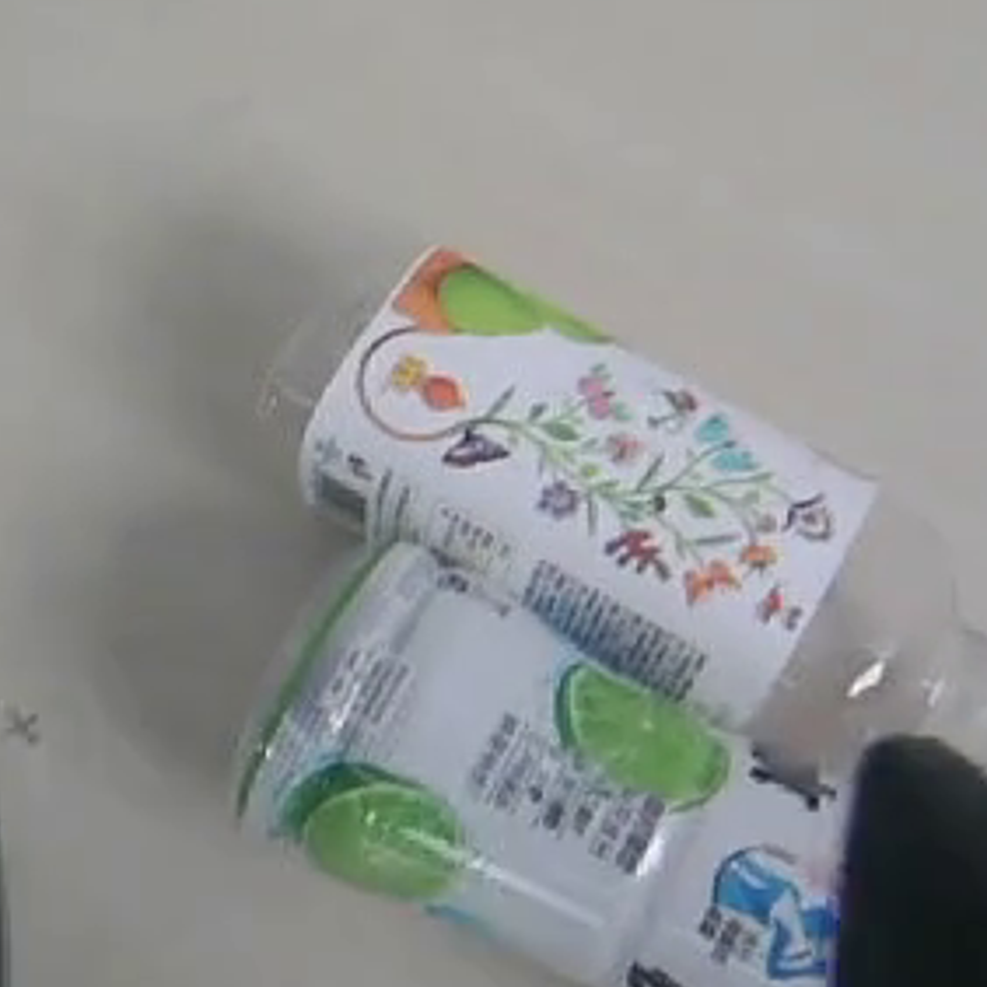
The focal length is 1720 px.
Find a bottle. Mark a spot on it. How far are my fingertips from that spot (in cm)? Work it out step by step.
Where the fingertips would meet: at (436, 863), depth ~ 12.0 cm
Bottle: at (726, 568), depth ~ 35.1 cm
Forward = object depth - fingertip depth = 35.1 - 12.0 = 23.1 cm
Right of the fingertips ~ 6.2 cm
Down from the fingertips ~ 0.5 cm
Distance = sqrt(forward**2 + right**2 + down**2) = sqrt(23.1**2 + 6.2**2 + 0.5**2) = 23.9 cm
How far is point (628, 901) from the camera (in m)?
0.327
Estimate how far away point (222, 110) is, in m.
0.467
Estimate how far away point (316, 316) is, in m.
0.441
